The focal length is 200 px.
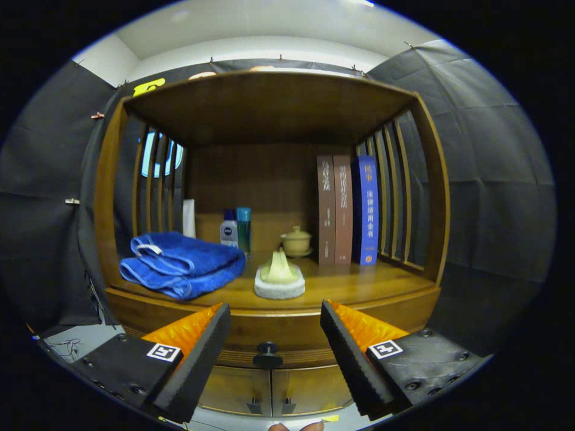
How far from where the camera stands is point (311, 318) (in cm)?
20.1

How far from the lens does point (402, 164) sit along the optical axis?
337 millimetres

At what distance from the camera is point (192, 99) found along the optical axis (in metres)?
0.27

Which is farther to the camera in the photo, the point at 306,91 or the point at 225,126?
the point at 225,126

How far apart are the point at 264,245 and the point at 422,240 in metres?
0.71

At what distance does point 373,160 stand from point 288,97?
9.22 inches

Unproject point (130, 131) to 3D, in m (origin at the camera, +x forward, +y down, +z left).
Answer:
(0.763, -0.588, 0.903)

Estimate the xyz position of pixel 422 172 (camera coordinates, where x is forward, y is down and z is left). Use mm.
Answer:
(751, -242, -644)

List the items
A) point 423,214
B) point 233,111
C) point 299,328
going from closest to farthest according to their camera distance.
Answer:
point 299,328 → point 233,111 → point 423,214

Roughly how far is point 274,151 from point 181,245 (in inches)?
15.78

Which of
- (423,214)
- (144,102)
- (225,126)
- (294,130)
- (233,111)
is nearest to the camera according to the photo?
(144,102)

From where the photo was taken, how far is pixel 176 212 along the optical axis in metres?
0.47

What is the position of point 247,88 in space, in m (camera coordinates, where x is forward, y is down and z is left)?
(0.259, -0.248, 0.063)

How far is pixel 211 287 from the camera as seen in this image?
0.25 meters

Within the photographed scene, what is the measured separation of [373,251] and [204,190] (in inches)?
19.24

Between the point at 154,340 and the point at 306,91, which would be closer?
the point at 154,340

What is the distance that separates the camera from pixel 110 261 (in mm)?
209

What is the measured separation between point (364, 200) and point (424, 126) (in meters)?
0.22

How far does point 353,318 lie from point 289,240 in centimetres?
37.0

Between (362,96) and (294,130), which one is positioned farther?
(294,130)

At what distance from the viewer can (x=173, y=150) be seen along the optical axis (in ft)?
1.45

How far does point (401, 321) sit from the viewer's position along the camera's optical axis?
21.0 cm

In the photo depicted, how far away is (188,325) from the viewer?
9.1 centimetres
